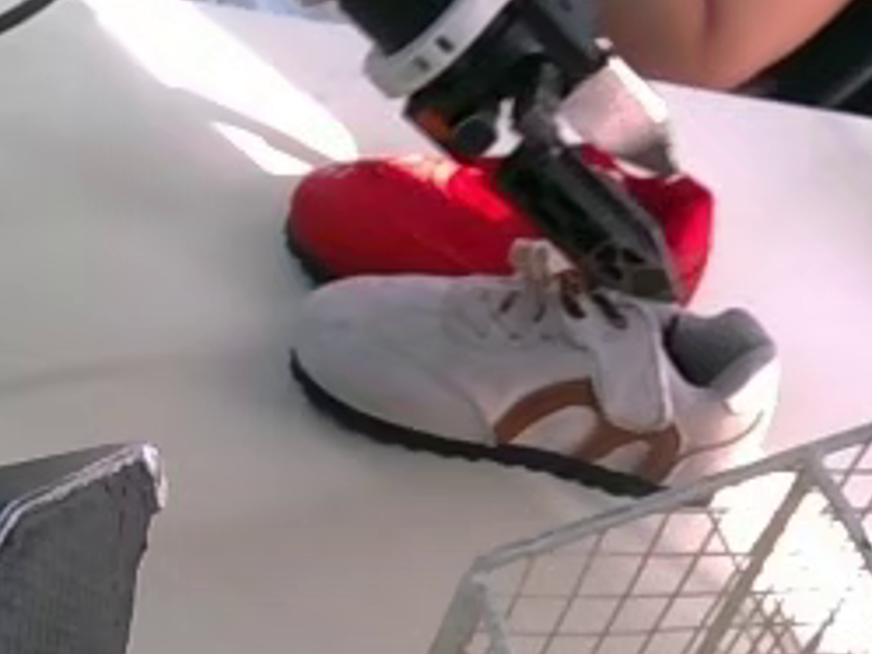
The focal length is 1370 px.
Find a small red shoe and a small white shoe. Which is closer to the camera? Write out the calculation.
Small red shoe: at (397, 215), depth ≈ 48.4 cm
Small white shoe: at (537, 372), depth ≈ 43.2 cm
Comparison: 43.2 < 48.4
Closer: small white shoe
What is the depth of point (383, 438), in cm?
45.0
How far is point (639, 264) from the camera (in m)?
0.427
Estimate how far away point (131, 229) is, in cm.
49.0
